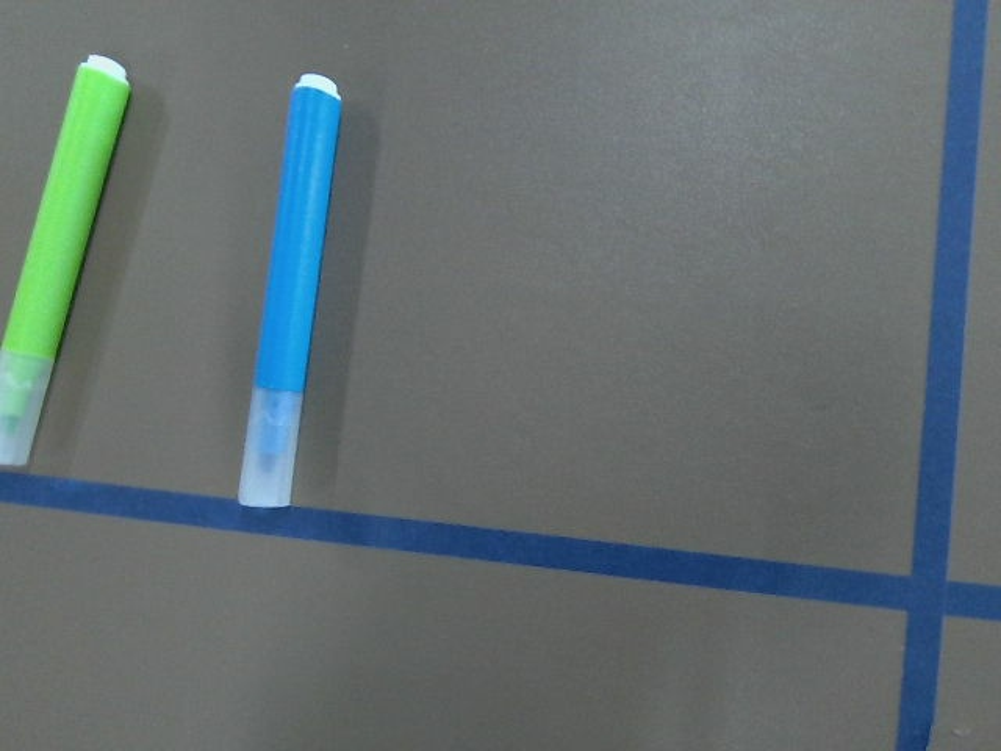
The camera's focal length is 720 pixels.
### Find the distance between the blue pen at (315, 110) and the camera.
A) 0.343 metres
B) 0.531 metres
C) 0.221 metres
C

### Find the distance between the whole marker at (91, 121) and the camera.
A) 0.228 metres
B) 0.510 metres
C) 0.152 metres
D) 0.341 metres
A

### How wide is the blue pen at (315, 110), so I know how far to open the claw?
A) 0.014 metres
B) 0.030 metres
A

